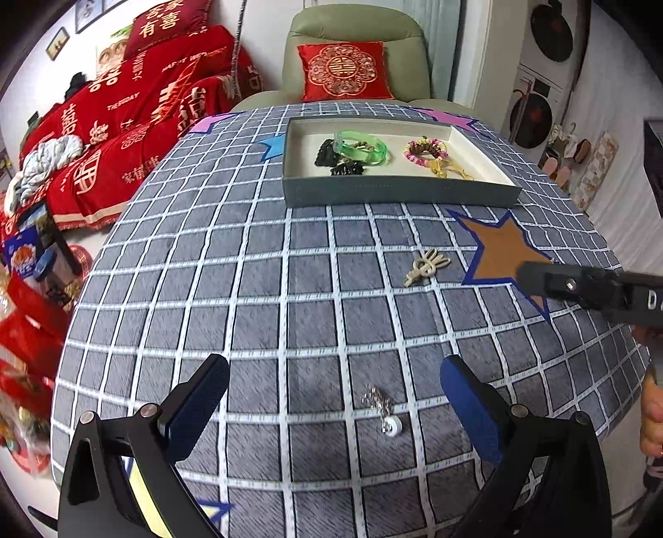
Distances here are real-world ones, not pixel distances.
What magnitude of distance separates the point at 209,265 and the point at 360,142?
262 mm

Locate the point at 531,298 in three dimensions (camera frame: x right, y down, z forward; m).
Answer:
(0.183, 0.014, 0.186)

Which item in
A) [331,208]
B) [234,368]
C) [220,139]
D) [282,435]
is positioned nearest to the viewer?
[282,435]

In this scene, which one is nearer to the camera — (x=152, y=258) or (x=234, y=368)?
(x=234, y=368)

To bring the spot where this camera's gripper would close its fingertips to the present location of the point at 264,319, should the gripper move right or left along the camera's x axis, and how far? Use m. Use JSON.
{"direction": "left", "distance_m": 0.049}

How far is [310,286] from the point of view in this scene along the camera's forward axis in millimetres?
191

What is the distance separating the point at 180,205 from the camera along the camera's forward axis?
0.257 meters

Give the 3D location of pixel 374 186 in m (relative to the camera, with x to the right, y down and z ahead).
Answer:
(0.039, -0.094, 0.234)

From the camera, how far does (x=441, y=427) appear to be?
0.425ft

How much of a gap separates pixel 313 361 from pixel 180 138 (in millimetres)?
1086

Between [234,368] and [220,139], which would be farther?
[220,139]

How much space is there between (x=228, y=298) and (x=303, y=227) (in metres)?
0.093

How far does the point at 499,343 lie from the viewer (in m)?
0.162

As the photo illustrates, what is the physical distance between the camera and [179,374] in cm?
14.6

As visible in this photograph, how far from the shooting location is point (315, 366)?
6.10 inches

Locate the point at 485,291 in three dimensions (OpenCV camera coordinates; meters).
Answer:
(0.129, 0.007, 0.191)

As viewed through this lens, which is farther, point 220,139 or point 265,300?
point 220,139

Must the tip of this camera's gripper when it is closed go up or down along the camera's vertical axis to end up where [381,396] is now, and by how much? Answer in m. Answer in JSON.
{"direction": "down", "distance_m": 0.034}

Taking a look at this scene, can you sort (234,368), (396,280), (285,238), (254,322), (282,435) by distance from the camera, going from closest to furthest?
(282,435) → (234,368) → (254,322) → (396,280) → (285,238)

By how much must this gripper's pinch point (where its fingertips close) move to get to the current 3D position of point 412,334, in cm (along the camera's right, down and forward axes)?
(5.4, 0.0, 3.8)

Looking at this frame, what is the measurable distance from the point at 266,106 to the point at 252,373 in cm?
89.6

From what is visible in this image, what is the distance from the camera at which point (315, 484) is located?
0.111m

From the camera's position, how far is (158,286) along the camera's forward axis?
188 millimetres

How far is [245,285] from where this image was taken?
0.626 ft

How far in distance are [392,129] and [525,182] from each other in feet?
0.826

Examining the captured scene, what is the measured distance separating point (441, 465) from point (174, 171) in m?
0.470

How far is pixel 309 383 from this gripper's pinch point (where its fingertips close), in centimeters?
3.6
